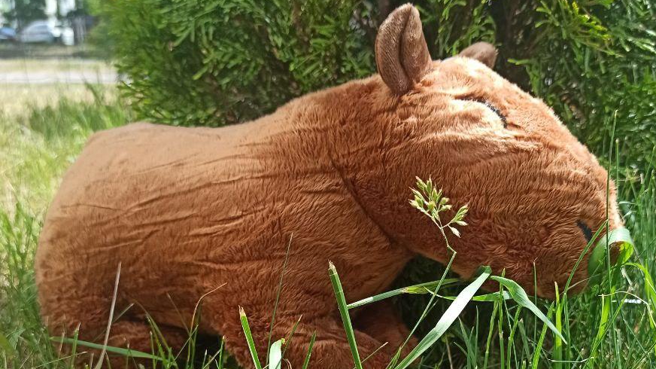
[request] For this image, determine the depth of the brown plush capybara toy seen at <315, 211>. [millimetres]
[reply] 671 millimeters
